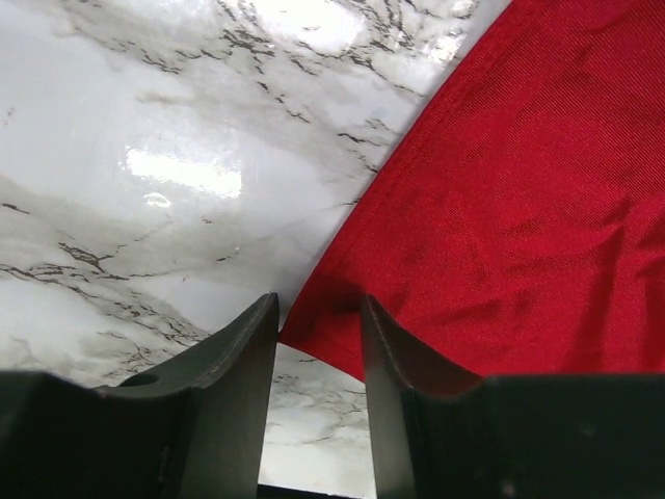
What's the depth to the point at (324, 254)?
1) 0.024 m 2) 0.043 m 3) 0.144 m 4) 0.079 m
3)
How far does the camera sit from the point at (117, 376)?
1) 0.163 m 2) 0.231 m 3) 0.464 m 4) 0.327 m
1)
Depth estimate for the point at (613, 358), please.
1) 0.322 m 2) 0.163 m
2)
Say whether the point at (605, 111) is located less than 0.07 m from the camera that shot this.
1) Yes 2) No
2)
what depth is the point at (229, 101) at
1) 0.073 m 2) 0.124 m
2)
Estimate how far from the lens the point at (265, 40) is.
1) 0.456 m 2) 0.118 m 3) 0.232 m 4) 0.060 m
2)
